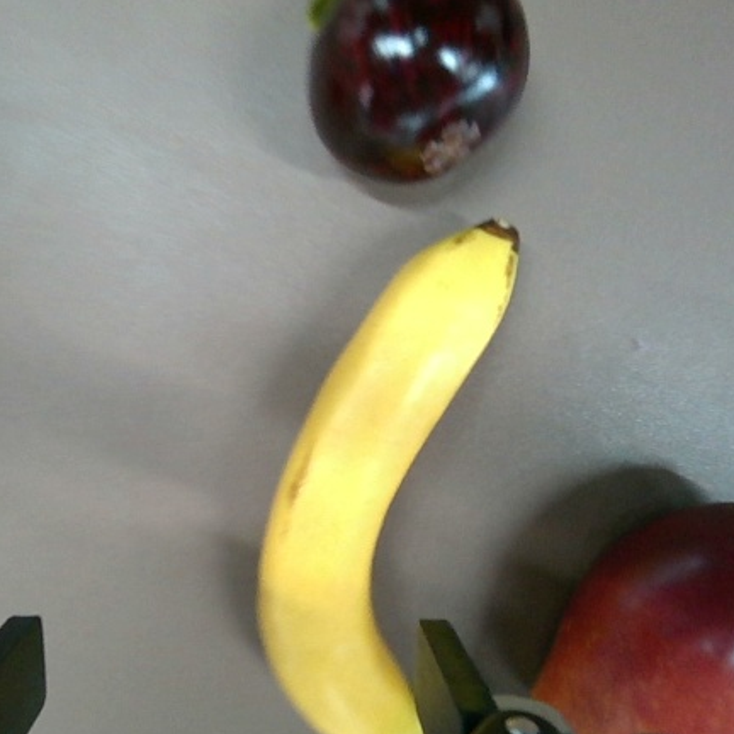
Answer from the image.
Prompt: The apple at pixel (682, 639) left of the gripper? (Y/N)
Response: N

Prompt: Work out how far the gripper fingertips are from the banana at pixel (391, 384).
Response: Approximately 9.1 cm

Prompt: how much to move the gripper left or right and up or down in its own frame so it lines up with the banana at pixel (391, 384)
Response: Right: 4.7 cm, up: 6.6 cm

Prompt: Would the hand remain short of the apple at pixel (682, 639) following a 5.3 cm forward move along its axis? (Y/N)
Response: N

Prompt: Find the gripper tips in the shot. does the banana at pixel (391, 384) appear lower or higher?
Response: Higher

